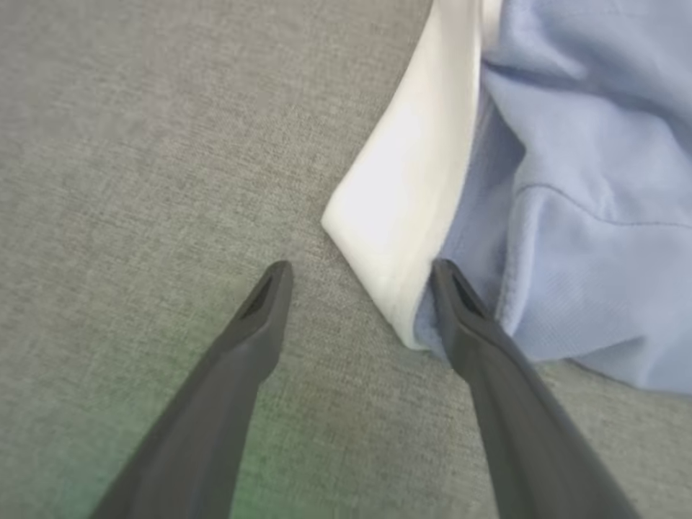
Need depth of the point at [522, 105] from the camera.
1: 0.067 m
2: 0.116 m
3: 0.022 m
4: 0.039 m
2: 0.116 m
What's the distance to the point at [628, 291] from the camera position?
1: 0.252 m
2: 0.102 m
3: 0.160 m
2: 0.102 m
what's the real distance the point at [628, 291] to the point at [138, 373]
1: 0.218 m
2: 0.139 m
2: 0.139 m
